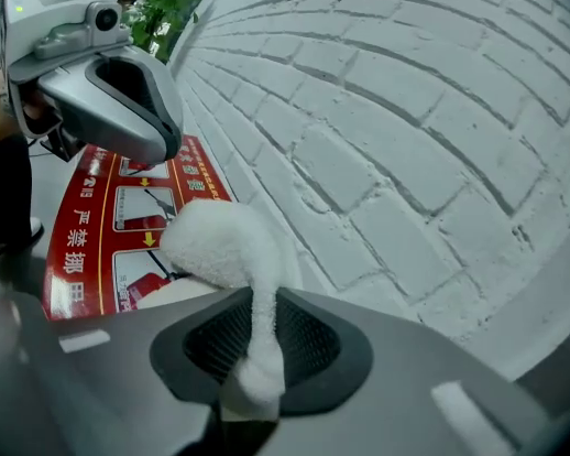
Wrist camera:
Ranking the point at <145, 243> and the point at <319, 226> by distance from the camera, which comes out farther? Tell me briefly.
Looks like the point at <319, 226>.
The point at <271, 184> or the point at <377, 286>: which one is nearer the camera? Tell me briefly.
That's the point at <377, 286>.
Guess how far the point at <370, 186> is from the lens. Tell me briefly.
Around 6.5 inches.
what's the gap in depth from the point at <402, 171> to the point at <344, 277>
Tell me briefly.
Depth difference is 1.7 inches.
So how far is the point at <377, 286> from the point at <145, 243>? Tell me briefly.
The distance is about 8.9 inches.
